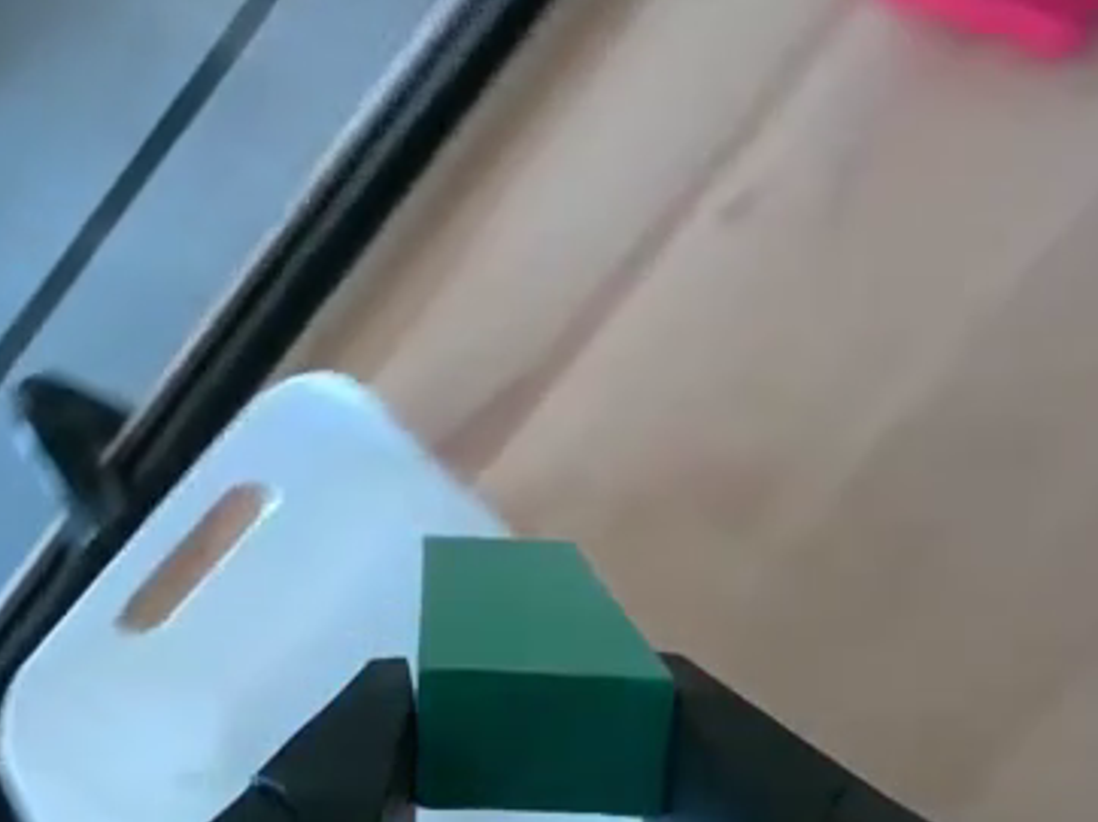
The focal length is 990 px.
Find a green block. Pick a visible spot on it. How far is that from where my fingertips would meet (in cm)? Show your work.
Where the fingertips would meet: pixel (527, 711), depth ~ 11.0 cm
Green block: pixel (541, 671), depth ~ 9.3 cm
Ahead = object depth - fingertip depth = 9.3 - 11.0 = -1.7 cm
Right of the fingertips ~ 0.0 cm
Down from the fingertips ~ -0.7 cm
Straight-line distance = sqrt(ahead**2 + right**2 + down**2) = sqrt((-1.7)**2 + 0.0**2 + (-0.7)**2) = 1.8 cm
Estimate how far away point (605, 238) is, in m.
0.310
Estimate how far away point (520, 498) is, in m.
0.301
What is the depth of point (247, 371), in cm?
35.3
